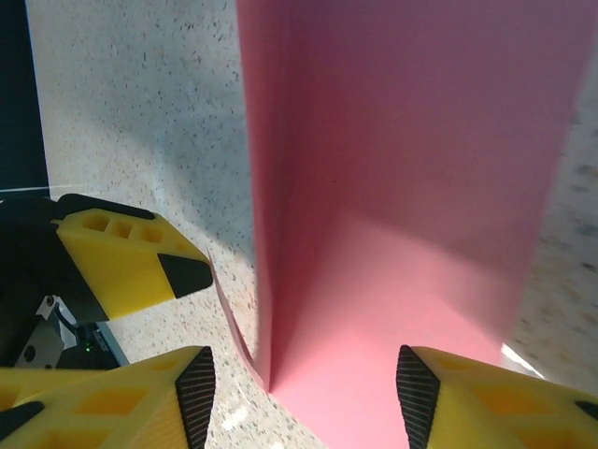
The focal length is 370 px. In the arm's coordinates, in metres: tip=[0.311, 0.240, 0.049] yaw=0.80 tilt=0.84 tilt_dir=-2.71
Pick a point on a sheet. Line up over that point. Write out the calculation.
Sheet: at (402, 187)
Where the gripper would land: (397, 314)
Offset right in the image ~ 0.001 m
Offset up in the image ~ 0.042 m
Image right, in the arm's axes = (cos(yaw), sin(yaw)) = (cos(0.80), sin(0.80)) = (0.697, 0.717)
Image up, in the arm's axes = (-sin(yaw), cos(yaw)) = (-0.717, 0.697)
Move = offset right * image right + offset up * image up = 0.001 * (0.697, 0.717) + 0.042 * (-0.717, 0.697) = (-0.029, 0.030) m
Goal = tip + move = (0.311, 0.240) + (-0.029, 0.030) = (0.282, 0.270) m
Distance to move = sqrt((-0.029)**2 + 0.030**2) = 0.042 m
Already lined up (within 0.02 m)? 0.042 >= 0.02, so no
